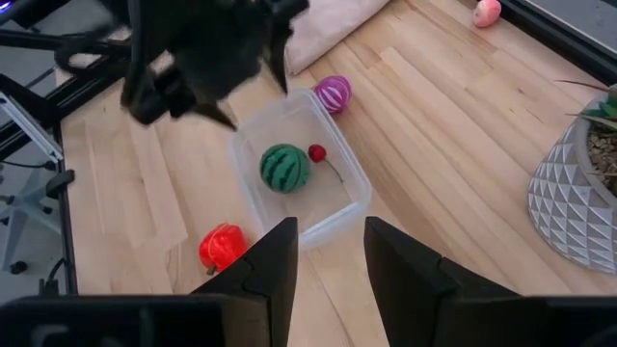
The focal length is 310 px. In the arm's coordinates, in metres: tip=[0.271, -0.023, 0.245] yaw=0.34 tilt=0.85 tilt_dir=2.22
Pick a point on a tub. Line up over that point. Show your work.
Tub: at (326, 201)
Spot straight below the gripper: (395, 292)
Error right in the image ≈ -0.072 m
Error up in the image ≈ 0.108 m
Image right, in the arm's axes = (cos(yaw), sin(yaw)) = (cos(0.34), sin(0.34)) = (0.943, 0.333)
Image up, in the arm's axes = (-sin(yaw), cos(yaw)) = (-0.333, 0.943)
Move = error right × image right + error up × image up = -0.072 × (0.943, 0.333) + 0.108 × (-0.333, 0.943) = (-0.104, 0.078) m
Target = tip + move = (0.271, -0.023) + (-0.104, 0.078) = (0.167, 0.055) m
Length of the move = √((-0.104)² + 0.078²) = 0.130 m
Already lined up (within 0.02 m)? 0.130 ≥ 0.02, so no
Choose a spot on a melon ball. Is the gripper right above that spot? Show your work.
Melon ball: at (284, 168)
Spot straight below the gripper: (395, 292)
Error right in the image ≈ -0.108 m
Error up in the image ≈ 0.137 m
Image right, in the arm's axes = (cos(yaw), sin(yaw)) = (cos(0.34), sin(0.34)) = (0.943, 0.333)
Image up, in the arm's axes = (-sin(yaw), cos(yaw)) = (-0.333, 0.943)
Move = error right × image right + error up × image up = -0.108 × (0.943, 0.333) + 0.137 × (-0.333, 0.943) = (-0.147, 0.093) m
Target = tip + move = (0.271, -0.023) + (-0.147, 0.093) = (0.124, 0.070) m
Length of the move = √((-0.147)² + 0.093²) = 0.174 m
Lined up (within 0.02 m)? 0.174 ≥ 0.02, so no
